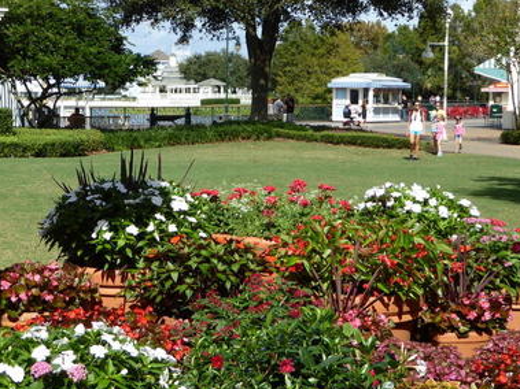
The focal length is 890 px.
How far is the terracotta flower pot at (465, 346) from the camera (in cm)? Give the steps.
Edges: (433, 339), (490, 337)
Physical span ≈ 35.9 cm
Span in the image = sqrt((490 - 433)^2 + (339 - 337)^2) = 57 px
Distance = focal length * physical span / span in the image = 890 * 35.9 / 57 = 560.5 cm
